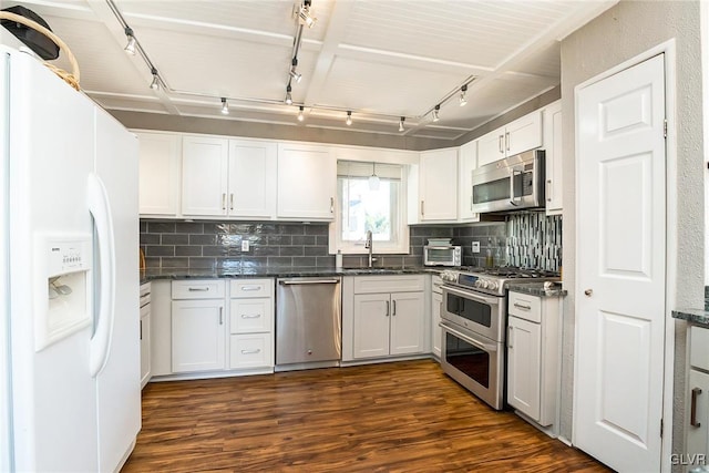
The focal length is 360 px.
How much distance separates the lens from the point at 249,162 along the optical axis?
3510mm

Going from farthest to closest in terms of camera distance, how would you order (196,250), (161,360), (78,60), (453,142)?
(453,142) → (196,250) → (161,360) → (78,60)

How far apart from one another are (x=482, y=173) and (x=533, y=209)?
0.56 meters

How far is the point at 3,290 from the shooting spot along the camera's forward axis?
3.28 feet

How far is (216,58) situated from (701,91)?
2694 millimetres

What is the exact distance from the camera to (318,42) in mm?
2268

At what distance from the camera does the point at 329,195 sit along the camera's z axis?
3.71 meters

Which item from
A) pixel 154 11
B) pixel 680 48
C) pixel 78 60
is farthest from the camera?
pixel 78 60

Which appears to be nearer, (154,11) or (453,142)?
(154,11)

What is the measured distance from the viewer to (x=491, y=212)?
326cm

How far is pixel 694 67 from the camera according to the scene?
1.55 metres

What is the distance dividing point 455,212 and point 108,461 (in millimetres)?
3320

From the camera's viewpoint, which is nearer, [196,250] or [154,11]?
[154,11]

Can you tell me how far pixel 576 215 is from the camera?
2115 mm

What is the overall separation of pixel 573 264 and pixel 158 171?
344cm

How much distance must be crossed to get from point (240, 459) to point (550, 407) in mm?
1860

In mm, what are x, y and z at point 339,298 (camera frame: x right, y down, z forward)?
(-142, 590, 3400)

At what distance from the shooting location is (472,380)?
2805 mm

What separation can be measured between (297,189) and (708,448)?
3.25m

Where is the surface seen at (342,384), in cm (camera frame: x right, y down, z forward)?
(-10, 126, 302)

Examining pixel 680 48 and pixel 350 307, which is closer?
pixel 680 48

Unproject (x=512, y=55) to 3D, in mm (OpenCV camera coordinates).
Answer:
(1057, -1209, 2393)

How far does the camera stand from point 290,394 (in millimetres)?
2811
